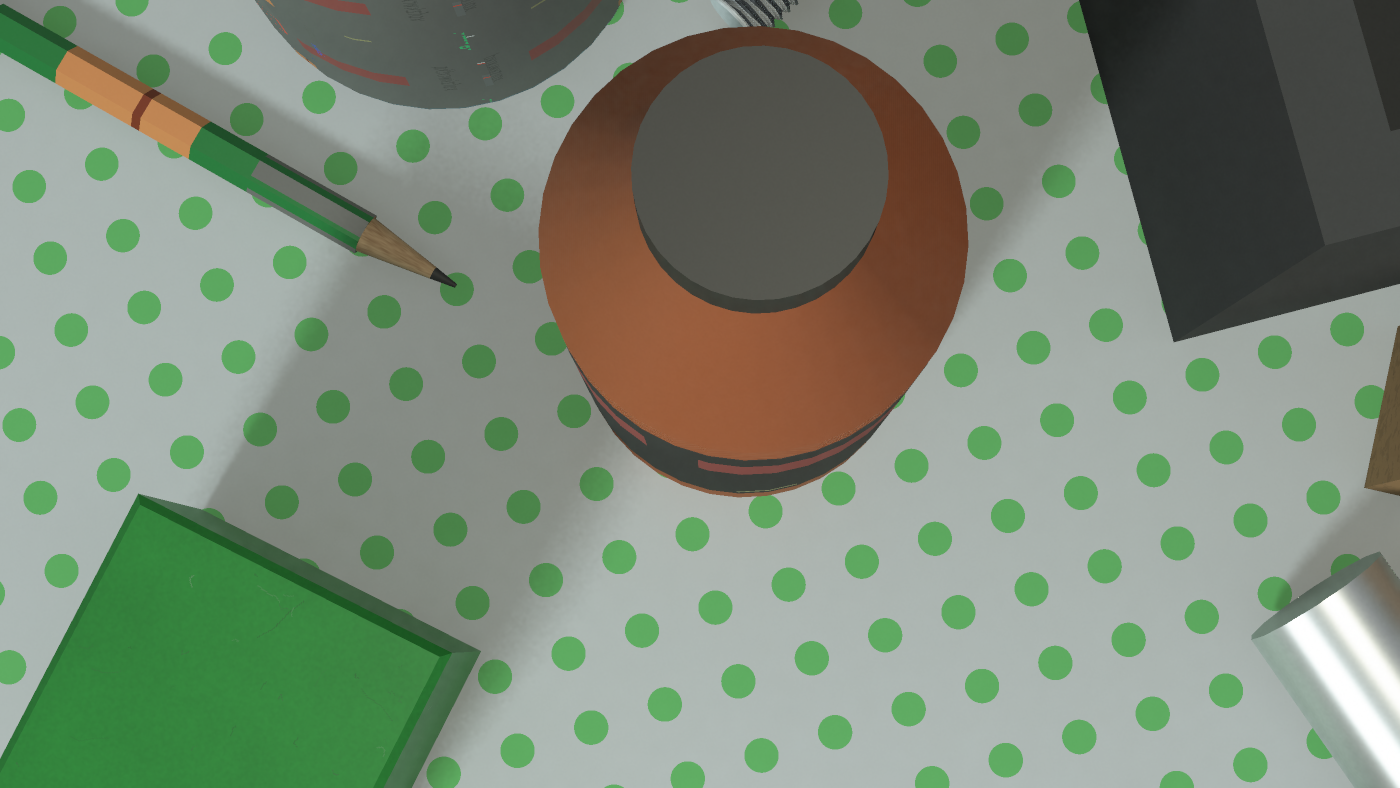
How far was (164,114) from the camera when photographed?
0.480m

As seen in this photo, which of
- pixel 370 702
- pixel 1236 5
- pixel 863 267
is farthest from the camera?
pixel 370 702

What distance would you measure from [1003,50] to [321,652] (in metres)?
0.166

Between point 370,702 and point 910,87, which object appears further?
point 910,87

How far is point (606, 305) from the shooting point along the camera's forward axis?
350 mm

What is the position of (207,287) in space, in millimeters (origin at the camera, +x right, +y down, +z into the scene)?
(-88, -19, 484)

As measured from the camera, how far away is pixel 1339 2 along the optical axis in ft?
1.200

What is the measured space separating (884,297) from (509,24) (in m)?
0.113

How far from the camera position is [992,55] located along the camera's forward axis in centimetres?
48.7

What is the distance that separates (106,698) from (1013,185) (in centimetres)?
18.3

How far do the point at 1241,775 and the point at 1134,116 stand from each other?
0.385ft

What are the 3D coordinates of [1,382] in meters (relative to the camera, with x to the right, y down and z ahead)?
(-0.125, -0.002, 0.483)

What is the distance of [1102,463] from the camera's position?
0.481m

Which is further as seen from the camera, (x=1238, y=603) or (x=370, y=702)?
(x=1238, y=603)

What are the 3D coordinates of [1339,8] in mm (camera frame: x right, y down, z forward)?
(87, -52, 366)

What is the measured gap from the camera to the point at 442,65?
0.446 m

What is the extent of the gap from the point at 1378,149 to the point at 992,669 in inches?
5.72

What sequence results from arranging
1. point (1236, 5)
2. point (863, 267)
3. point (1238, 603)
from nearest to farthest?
point (863, 267), point (1236, 5), point (1238, 603)

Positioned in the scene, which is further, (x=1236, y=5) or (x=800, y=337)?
(x=1236, y=5)

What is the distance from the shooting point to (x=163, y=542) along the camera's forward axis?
16.71 inches

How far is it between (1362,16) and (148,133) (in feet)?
0.717

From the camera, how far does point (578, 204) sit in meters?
0.354

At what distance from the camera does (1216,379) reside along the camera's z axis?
482 mm
